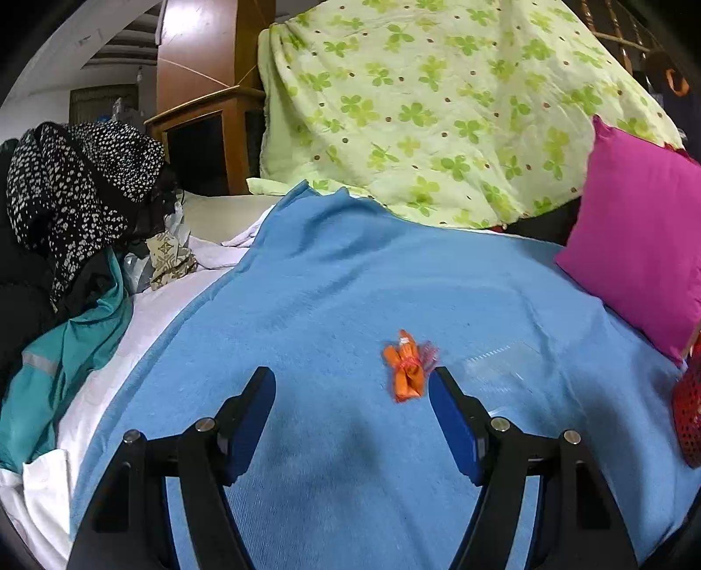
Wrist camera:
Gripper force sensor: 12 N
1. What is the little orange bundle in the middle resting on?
It is resting on a blue blanket.
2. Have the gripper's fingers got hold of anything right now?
No, the gripper's fingers are open and holding nothing.
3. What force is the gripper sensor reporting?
The gripper force sensor reports 12 N.
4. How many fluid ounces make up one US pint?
16 fluid ounces
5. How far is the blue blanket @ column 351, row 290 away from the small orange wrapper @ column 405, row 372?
The small orange wrapper @ column 405, row 372 lies at a distance from the blue blanket @ column 351, row 290 of about 18.0 centimeters.
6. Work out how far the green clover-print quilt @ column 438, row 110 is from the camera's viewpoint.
In this image, the depth of the green clover-print quilt @ column 438, row 110 is roughly 72.8 centimeters.
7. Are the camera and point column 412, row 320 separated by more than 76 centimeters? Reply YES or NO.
NO.
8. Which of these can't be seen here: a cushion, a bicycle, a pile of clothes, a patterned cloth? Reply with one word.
Bicycle
